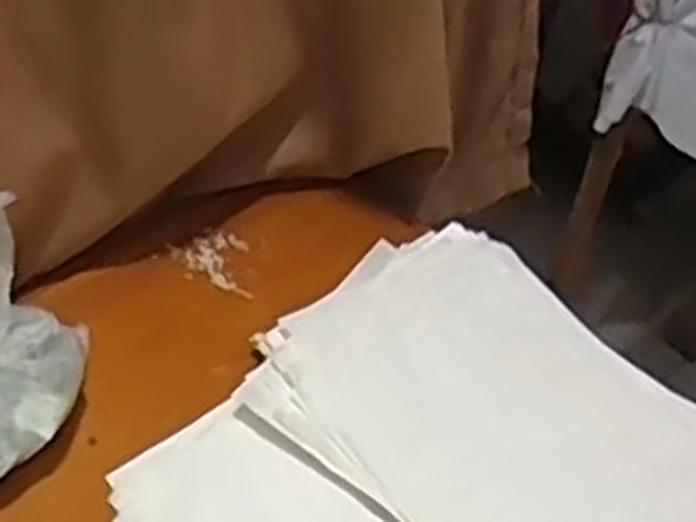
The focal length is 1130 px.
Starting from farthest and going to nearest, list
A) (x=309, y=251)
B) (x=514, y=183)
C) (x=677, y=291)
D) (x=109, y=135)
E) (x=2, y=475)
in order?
1. (x=677, y=291)
2. (x=514, y=183)
3. (x=309, y=251)
4. (x=109, y=135)
5. (x=2, y=475)

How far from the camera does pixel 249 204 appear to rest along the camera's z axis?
106.1cm

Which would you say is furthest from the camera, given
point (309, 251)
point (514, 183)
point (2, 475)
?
point (514, 183)

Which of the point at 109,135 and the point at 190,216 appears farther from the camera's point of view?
the point at 190,216

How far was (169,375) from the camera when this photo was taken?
0.899 m

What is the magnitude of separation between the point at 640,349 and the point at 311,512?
4.140 feet

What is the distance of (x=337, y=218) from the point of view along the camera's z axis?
3.385 ft

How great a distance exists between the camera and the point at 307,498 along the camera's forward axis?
0.822 m

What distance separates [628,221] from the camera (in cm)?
201.9

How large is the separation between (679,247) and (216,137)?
4.057 ft

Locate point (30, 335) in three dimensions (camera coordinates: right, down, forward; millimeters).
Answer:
(-235, 55, 832)

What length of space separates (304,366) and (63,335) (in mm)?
185

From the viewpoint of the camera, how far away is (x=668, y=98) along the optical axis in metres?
1.170

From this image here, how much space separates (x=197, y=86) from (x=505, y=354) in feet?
1.098

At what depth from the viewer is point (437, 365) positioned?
901 mm

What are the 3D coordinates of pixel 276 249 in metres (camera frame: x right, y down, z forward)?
(-0.064, -0.010, 1.010)

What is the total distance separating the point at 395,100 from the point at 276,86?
106 millimetres

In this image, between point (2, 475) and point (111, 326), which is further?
point (111, 326)

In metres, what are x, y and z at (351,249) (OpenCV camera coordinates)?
(0.003, -0.010, 1.009)

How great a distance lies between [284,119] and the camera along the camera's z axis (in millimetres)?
1039

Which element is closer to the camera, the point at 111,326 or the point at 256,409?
the point at 256,409

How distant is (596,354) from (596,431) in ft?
0.253

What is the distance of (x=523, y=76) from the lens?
1.142 metres
